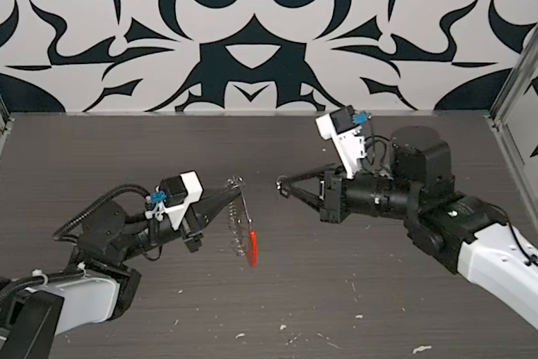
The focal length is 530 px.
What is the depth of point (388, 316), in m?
0.93
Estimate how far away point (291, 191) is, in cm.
74.9
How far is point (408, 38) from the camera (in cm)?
114.7
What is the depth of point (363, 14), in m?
1.09
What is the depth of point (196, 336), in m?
0.91
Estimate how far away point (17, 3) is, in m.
1.06
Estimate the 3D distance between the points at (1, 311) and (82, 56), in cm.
74.6
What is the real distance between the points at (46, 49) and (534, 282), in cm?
101.1
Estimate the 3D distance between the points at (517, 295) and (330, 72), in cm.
76.2
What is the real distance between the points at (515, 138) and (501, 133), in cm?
3.5
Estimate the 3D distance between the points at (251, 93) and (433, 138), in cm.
68.0
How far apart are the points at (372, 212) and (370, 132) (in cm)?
10.4
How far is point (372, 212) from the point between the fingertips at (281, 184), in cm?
14.0
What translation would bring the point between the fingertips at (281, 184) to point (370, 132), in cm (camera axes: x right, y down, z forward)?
10.7, -6.9, -7.8
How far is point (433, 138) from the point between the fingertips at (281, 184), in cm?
22.6
